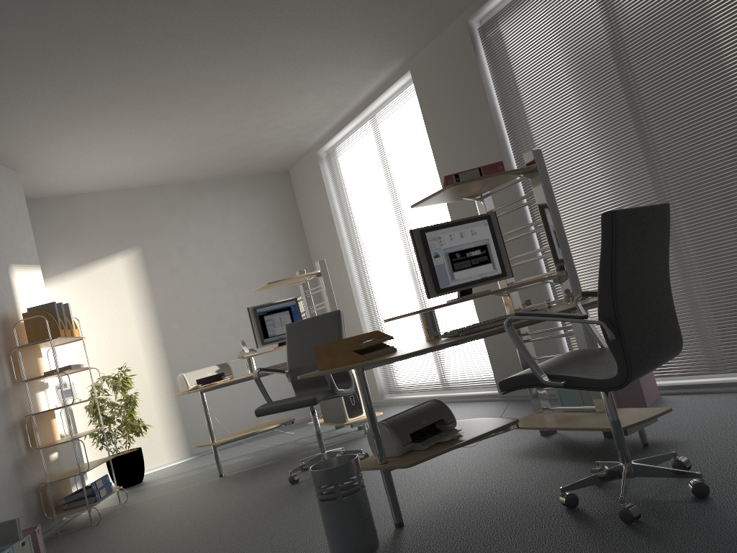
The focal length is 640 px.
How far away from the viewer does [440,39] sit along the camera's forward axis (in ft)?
16.8

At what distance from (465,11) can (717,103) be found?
6.90ft

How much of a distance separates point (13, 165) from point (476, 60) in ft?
13.1

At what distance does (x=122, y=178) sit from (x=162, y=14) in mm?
3104

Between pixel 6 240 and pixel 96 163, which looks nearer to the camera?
pixel 6 240

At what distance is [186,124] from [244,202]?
2.04 metres

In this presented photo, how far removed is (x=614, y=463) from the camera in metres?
2.53

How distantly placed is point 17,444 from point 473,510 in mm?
3485

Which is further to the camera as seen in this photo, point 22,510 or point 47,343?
point 47,343

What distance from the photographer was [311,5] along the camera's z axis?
417 cm

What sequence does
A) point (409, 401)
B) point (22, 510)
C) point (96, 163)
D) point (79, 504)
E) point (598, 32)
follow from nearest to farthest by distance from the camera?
1. point (598, 32)
2. point (22, 510)
3. point (79, 504)
4. point (96, 163)
5. point (409, 401)

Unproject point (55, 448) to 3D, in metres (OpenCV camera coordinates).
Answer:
(-2.50, 1.38, 5.10)

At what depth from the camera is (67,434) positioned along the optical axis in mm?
5364

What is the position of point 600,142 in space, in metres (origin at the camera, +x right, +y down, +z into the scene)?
(1.50, -0.87, 4.12)

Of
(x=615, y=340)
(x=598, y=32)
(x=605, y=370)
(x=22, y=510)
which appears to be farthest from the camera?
(x=22, y=510)

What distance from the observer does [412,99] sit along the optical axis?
18.6 feet

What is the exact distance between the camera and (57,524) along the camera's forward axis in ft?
15.0

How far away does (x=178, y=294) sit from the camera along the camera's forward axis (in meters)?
7.01

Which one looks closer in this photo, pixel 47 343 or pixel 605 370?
pixel 605 370

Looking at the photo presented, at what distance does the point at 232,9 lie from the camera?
13.0 ft

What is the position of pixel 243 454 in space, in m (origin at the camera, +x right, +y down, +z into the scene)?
(-1.18, 1.69, 6.05)

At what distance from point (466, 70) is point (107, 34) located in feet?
8.46

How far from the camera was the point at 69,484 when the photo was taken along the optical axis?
5.03 meters
